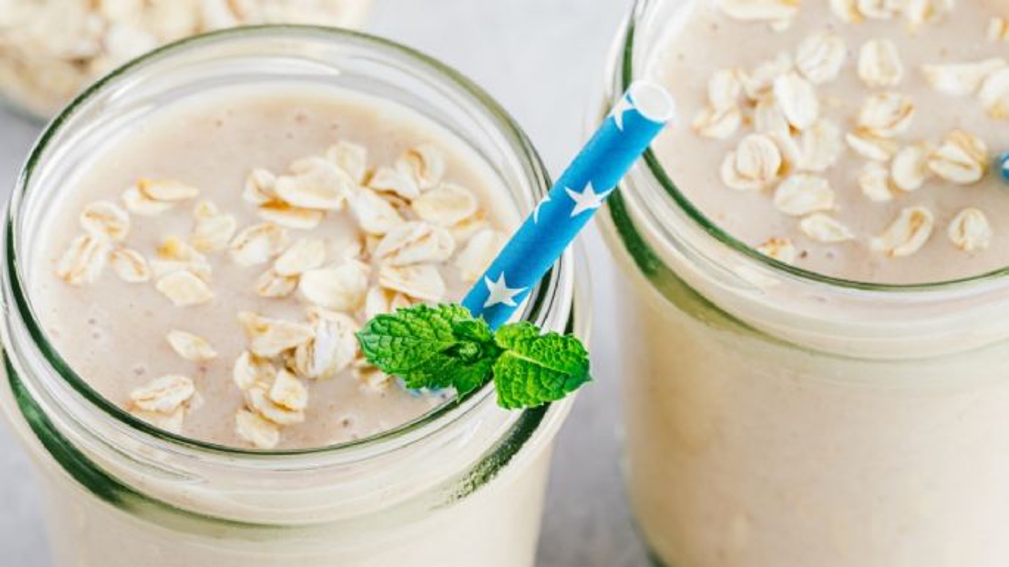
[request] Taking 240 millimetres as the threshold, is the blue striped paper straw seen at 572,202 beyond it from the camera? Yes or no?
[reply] Yes
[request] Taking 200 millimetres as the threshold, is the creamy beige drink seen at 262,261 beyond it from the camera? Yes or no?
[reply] Yes
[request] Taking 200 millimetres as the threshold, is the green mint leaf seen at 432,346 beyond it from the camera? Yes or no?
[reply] Yes
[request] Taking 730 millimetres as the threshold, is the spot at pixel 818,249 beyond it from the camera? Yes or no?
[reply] No
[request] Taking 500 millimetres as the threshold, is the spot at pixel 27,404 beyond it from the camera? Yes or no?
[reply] No
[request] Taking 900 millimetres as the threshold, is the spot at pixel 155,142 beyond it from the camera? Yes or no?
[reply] No
